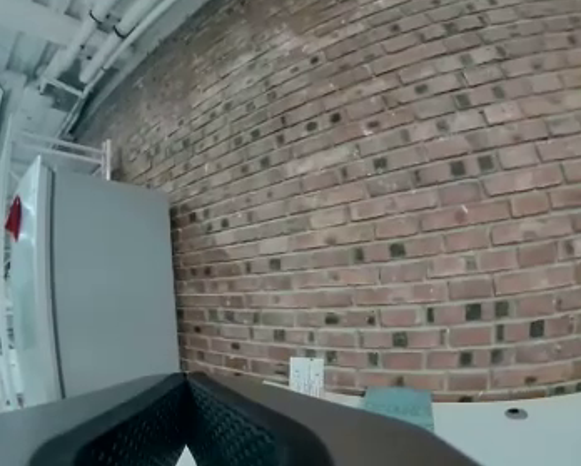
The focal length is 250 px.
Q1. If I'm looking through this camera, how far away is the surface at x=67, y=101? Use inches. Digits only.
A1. 51.3

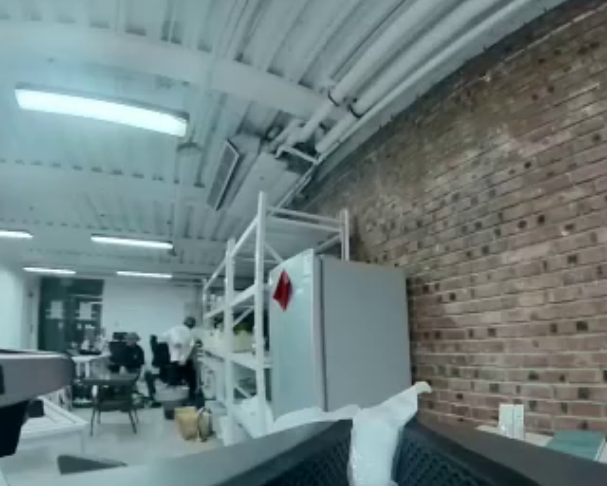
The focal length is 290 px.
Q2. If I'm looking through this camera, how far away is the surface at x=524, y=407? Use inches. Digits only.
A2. 29.9

